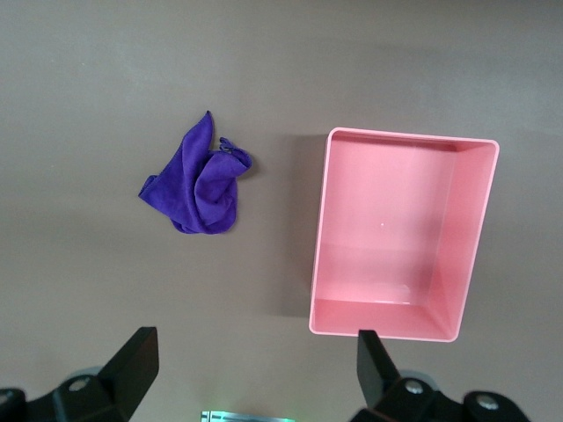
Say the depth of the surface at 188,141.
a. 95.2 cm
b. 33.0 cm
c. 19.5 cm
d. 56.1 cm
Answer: d
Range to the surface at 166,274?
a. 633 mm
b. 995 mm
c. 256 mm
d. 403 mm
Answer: a
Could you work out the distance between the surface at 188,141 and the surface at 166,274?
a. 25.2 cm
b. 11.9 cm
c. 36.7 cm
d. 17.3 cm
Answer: a
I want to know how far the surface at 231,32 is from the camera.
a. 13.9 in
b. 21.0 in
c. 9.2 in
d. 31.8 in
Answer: b
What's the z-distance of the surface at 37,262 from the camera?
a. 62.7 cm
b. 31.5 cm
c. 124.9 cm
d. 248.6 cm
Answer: a
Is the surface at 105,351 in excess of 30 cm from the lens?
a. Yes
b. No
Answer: a
